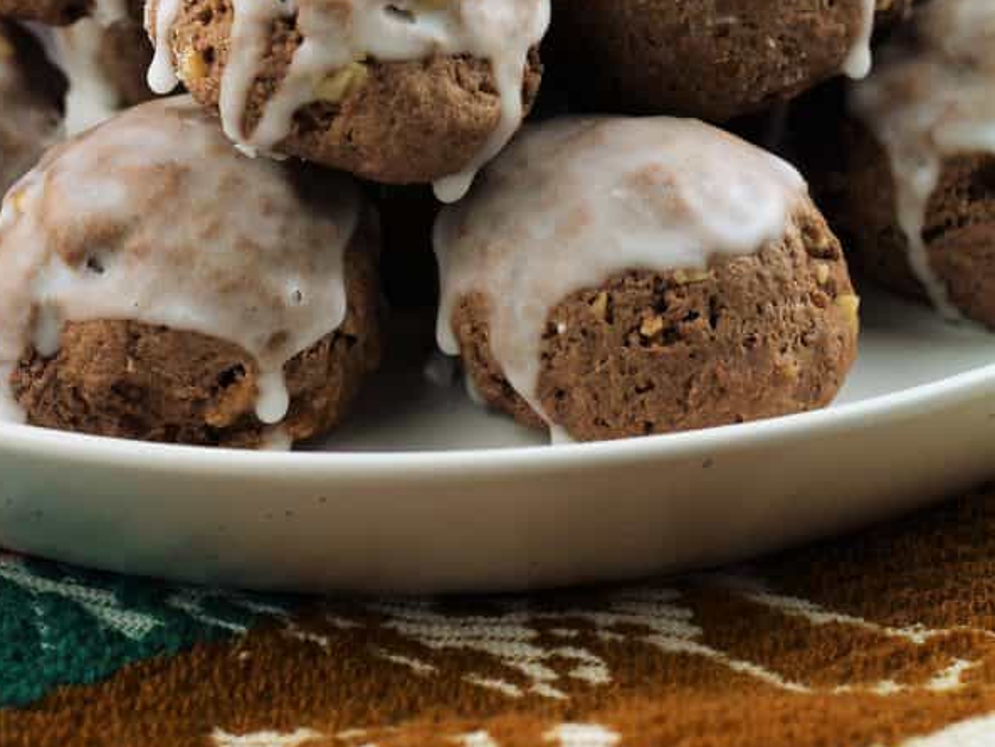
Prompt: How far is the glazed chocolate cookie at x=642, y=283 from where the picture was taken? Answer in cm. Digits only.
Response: 37.7

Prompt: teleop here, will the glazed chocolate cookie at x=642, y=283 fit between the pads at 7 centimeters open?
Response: Yes

